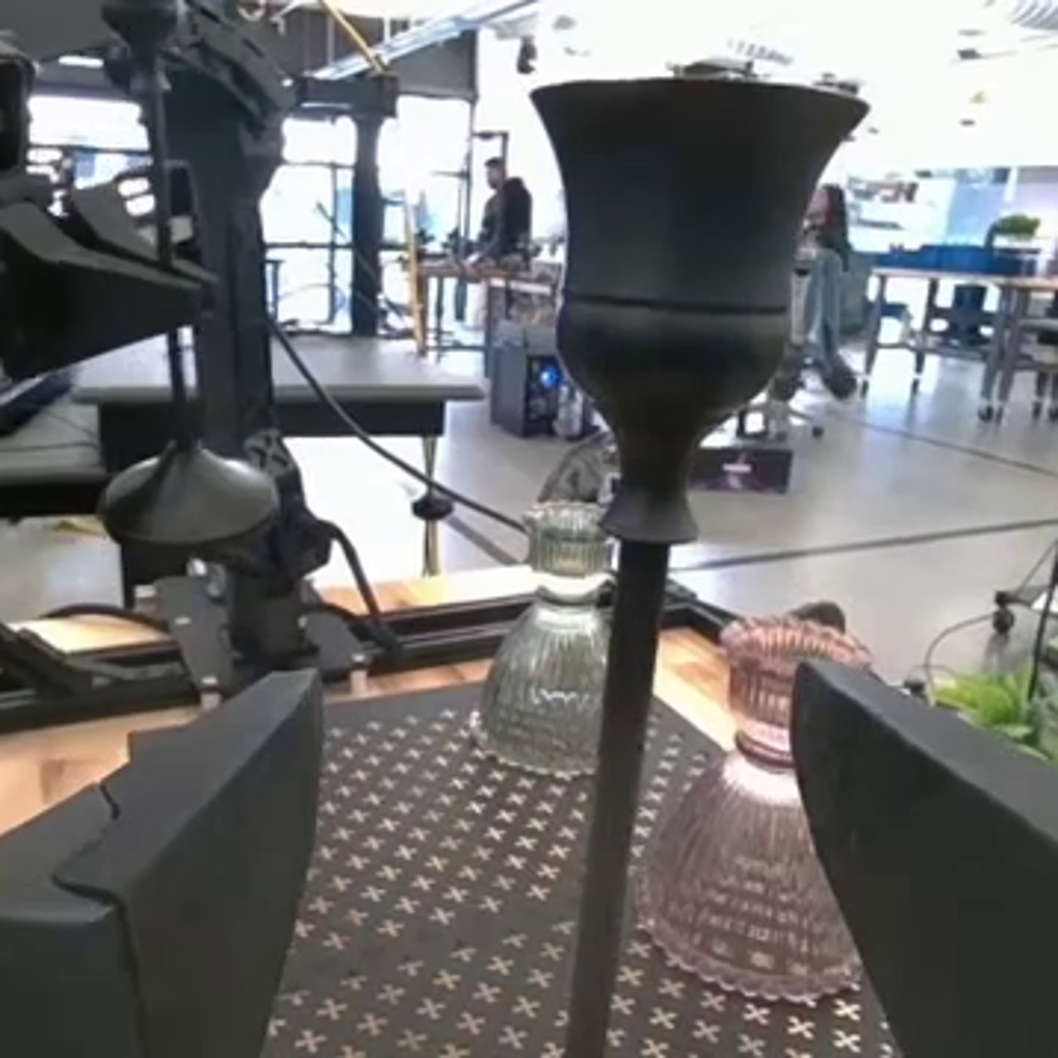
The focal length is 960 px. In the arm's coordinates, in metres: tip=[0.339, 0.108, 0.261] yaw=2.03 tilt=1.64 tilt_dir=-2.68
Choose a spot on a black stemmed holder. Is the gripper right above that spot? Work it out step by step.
Black stemmed holder: pixel (693, 158)
Spot straight below the gripper: (564, 705)
Offset right in the image ≈ 0.008 m
Offset up in the image ≈ -0.006 m, ignoring height (the point only appears above the landing spot because of the viewpoint)
Image right, in the arm's axes = (cos(yaw), sin(yaw)) = (cos(2.03), sin(2.03)) = (-0.443, 0.896)
Image up, in the arm's axes = (-sin(yaw), cos(yaw)) = (-0.896, -0.443)
Move = offset right × image right + offset up × image up = 0.008 × (-0.443, 0.896) + (-0.006) × (-0.896, -0.443) = (0.002, 0.010) m
New position = tip + move = (0.339, 0.108) + (0.002, 0.010) = (0.341, 0.118) m
Distance to move = √(0.002² + 0.010²) = 0.010 m
Lined up (within 0.02 m)? 0.010 < 0.02, so yes
